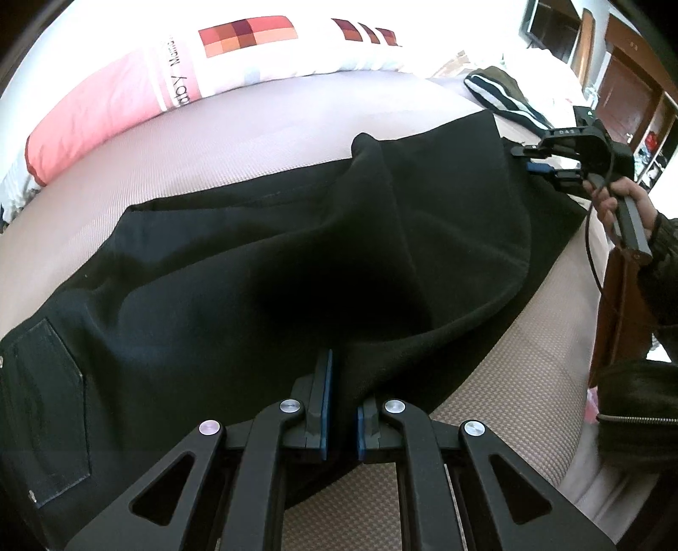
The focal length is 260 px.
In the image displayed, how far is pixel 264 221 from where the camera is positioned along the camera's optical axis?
0.559ft

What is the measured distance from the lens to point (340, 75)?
41.2 centimetres

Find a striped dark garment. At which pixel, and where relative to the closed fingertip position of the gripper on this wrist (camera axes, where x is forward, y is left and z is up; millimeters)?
(504, 98), offset (384, -494, 602)

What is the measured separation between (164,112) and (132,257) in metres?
0.36

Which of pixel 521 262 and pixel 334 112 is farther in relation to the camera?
pixel 334 112

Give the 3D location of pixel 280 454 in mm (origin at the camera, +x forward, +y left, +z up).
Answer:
(57, 16, -44)

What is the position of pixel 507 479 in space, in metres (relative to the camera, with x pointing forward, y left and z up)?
(0.045, -0.044, -0.052)

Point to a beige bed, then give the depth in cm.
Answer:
[263,140], 24.5 cm

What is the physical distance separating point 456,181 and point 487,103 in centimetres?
65.6

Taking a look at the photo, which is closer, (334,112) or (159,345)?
(159,345)

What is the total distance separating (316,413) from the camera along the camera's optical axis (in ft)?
0.24

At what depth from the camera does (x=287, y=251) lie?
0.13 meters

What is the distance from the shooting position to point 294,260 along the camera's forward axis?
0.414 feet

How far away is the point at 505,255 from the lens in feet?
0.57

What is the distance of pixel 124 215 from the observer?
0.15m

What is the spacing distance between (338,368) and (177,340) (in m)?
0.09

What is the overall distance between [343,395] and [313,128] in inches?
11.30

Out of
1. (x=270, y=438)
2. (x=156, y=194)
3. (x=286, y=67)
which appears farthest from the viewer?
(x=286, y=67)

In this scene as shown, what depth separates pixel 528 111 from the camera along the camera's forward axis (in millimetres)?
504
